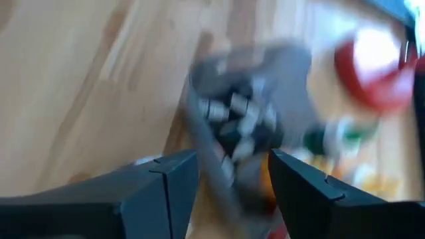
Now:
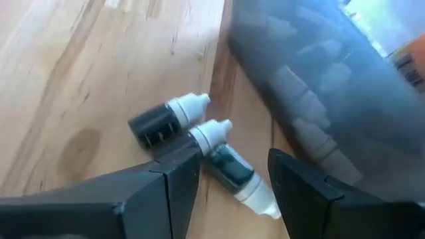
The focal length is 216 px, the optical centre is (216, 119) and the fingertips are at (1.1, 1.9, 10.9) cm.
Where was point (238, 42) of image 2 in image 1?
[188, 116]
